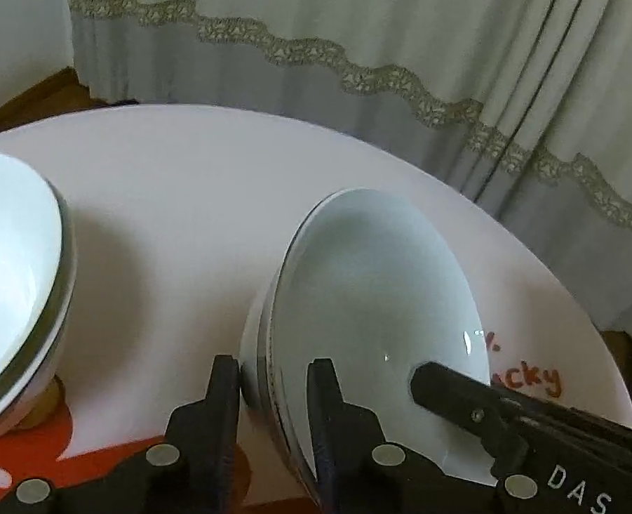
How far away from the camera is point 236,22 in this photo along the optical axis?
3.529 feet

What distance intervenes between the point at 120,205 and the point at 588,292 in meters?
1.178

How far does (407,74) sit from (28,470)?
1.048m

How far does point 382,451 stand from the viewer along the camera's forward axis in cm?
8.1

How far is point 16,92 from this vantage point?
4.456 feet

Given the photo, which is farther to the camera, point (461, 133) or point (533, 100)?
point (461, 133)

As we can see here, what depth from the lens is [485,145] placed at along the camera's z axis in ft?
3.191

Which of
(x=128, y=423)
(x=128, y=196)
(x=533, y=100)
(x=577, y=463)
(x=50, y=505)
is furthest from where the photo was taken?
(x=533, y=100)

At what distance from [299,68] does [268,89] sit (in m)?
0.130

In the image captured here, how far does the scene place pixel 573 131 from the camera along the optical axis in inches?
33.17

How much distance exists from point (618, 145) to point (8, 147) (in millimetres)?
1055

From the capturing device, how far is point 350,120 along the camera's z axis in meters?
1.131

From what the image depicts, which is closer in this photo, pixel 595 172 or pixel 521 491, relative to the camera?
pixel 521 491

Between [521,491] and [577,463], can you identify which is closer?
[521,491]

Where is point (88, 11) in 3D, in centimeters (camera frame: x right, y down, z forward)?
(-72.6, -81.4, 118.1)

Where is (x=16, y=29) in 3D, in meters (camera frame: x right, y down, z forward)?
(-1.056, -0.835, 1.203)

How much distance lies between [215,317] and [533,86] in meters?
0.857

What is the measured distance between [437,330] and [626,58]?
869 millimetres

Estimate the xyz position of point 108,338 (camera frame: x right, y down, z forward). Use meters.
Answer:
(-0.105, 0.042, 0.210)

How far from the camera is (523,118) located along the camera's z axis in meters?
0.880

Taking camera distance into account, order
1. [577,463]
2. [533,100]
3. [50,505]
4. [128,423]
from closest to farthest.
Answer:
[50,505] < [577,463] < [128,423] < [533,100]

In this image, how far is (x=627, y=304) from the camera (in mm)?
1009

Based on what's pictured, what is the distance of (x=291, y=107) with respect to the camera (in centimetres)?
119.3
